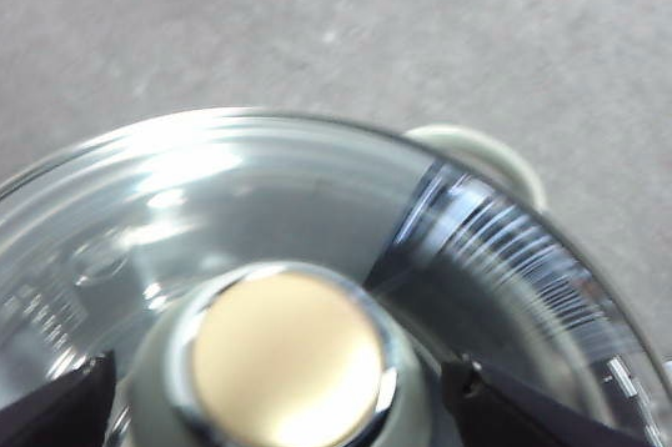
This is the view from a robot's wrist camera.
Input: Give the distance from the end effector fingertips to the round green knob seen at (285, 385). Use cm. A rough figure will do. Just the number.
Output: 2
